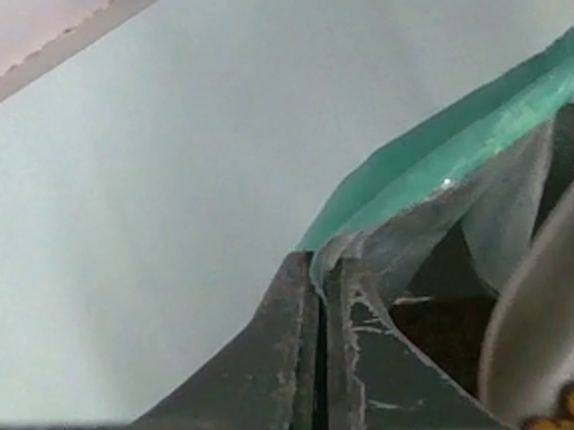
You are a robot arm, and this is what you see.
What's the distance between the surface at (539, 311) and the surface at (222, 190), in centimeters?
40.7 centimeters
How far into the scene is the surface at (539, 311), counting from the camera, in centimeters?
14.8 centimeters
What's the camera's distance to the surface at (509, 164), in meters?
0.137 meters
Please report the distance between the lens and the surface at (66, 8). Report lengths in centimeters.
61.1 centimeters
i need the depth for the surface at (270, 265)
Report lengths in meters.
0.522 meters
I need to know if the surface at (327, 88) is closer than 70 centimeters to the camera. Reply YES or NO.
YES
